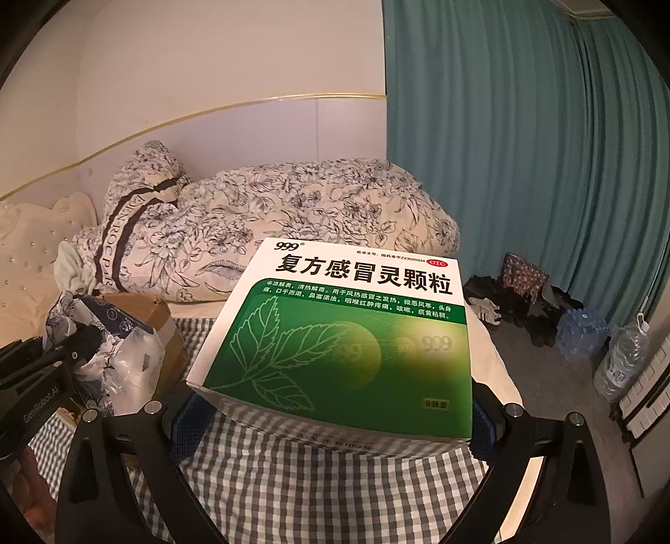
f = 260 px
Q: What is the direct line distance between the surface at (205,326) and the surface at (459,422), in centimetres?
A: 58 centimetres
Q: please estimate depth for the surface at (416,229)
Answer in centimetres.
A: 69 centimetres
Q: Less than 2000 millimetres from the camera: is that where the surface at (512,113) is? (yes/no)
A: yes
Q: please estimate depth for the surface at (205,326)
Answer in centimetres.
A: 54 centimetres
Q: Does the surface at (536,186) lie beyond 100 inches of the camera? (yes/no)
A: no
